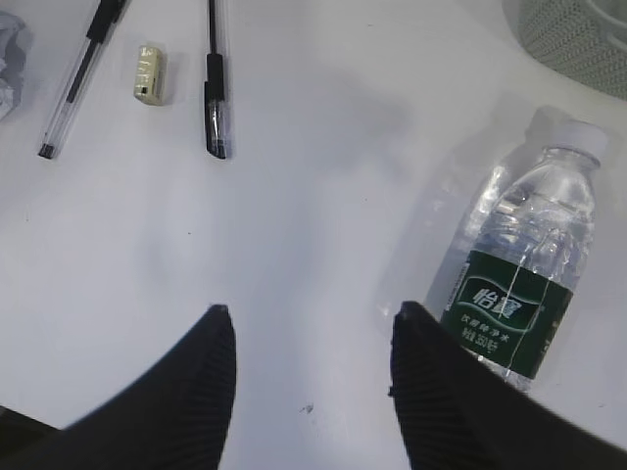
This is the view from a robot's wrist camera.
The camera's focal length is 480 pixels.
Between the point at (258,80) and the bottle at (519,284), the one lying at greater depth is the point at (258,80).
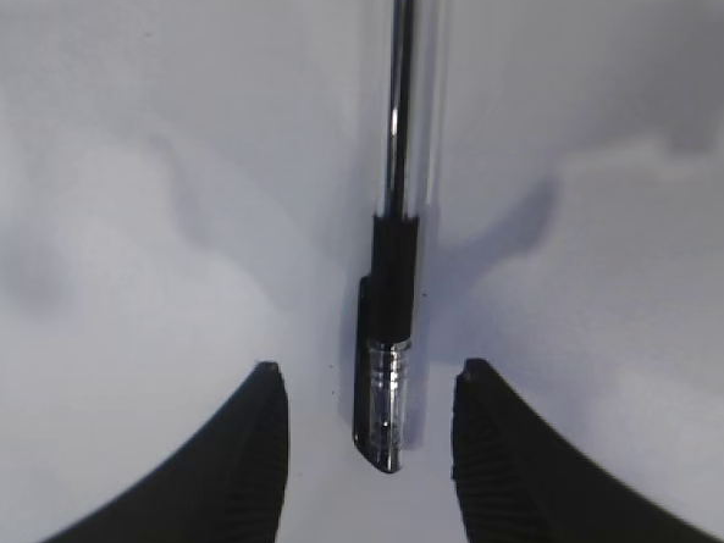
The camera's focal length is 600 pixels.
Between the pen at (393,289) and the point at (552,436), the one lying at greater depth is the pen at (393,289).
